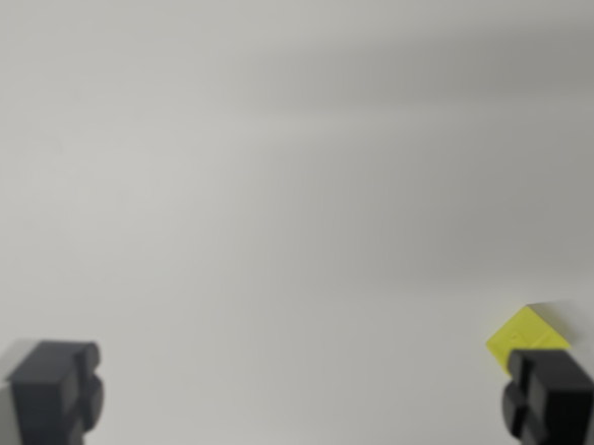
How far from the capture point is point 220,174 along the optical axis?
458 millimetres

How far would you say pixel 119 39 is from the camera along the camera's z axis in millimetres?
436

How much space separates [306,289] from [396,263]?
0.283 feet

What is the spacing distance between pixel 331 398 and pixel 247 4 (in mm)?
368

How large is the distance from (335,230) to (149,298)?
0.608ft

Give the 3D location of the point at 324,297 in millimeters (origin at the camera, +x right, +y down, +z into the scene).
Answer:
(26, 70, 481)

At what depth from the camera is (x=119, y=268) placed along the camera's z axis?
1.575ft

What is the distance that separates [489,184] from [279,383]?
0.892 ft

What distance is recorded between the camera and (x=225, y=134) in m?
0.45

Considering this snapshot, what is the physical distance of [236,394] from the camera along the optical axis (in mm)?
506

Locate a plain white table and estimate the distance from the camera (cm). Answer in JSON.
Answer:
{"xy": [280, 179], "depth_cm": 45.8}

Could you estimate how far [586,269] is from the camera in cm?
46.8

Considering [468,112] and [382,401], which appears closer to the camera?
[468,112]

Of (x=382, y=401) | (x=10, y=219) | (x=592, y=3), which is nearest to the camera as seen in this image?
(x=592, y=3)

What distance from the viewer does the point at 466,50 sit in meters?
0.43

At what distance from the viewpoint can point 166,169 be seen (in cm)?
45.8

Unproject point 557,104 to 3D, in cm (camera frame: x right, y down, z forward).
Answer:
(22.3, -10.1, 43.8)

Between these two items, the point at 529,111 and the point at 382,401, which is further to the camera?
the point at 382,401
